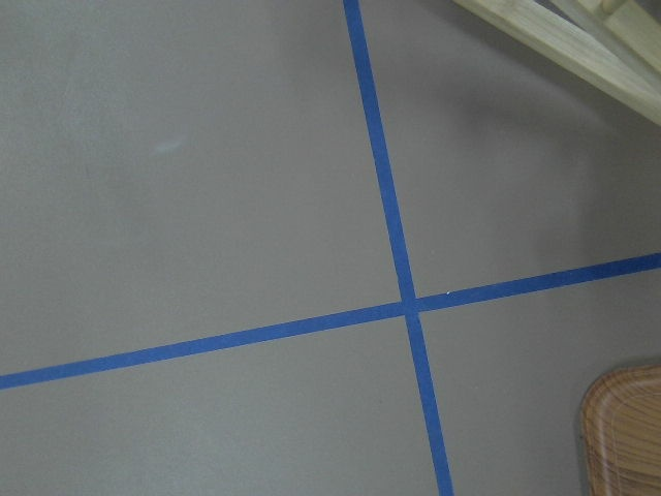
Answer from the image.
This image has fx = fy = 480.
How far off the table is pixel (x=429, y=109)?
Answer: Approx. 0.0 centimeters
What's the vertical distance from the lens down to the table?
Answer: Approx. 33.4 centimeters
